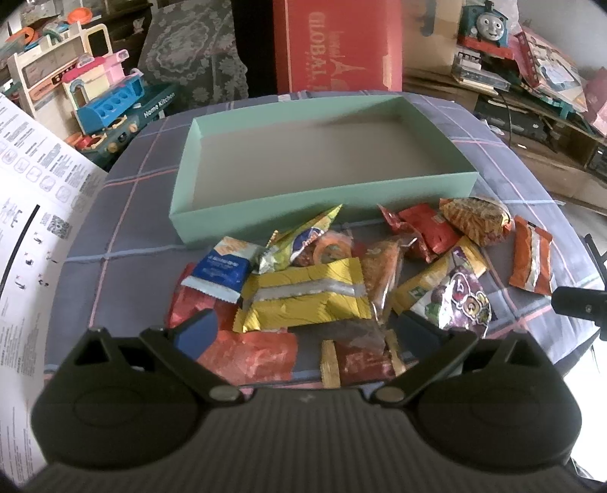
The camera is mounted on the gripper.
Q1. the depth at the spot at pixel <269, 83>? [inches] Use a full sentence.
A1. In this image, the depth of the spot at pixel <269, 83> is roughly 34.4 inches.

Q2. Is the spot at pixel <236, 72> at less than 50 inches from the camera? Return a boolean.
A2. true

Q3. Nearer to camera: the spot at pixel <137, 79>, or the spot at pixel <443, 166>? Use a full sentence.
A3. Of the two, the spot at pixel <137, 79> and the spot at pixel <443, 166>, the one nearest the camera is the spot at pixel <443, 166>.

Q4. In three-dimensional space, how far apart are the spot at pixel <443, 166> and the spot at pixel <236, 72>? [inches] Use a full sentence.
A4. A straight line from the spot at pixel <443, 166> to the spot at pixel <236, 72> would be 33.0 inches long.

